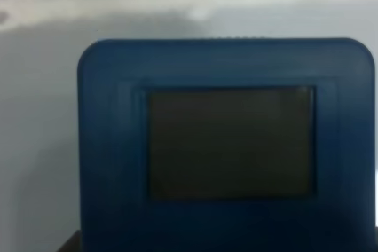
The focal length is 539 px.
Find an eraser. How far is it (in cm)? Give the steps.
Position in the image: (225, 136)
Edges: (80, 199), (373, 197)
Apparent size = √((373 − 80)² + (199 − 197)²) = 293 px
Actual size ≈ 5.7 cm
Depth = focal length × actual size / apparent size = 539 × 5.7 / 293 = 10.5 cm
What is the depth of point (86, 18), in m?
0.168
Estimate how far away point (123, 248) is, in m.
0.104
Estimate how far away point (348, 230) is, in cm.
10.8
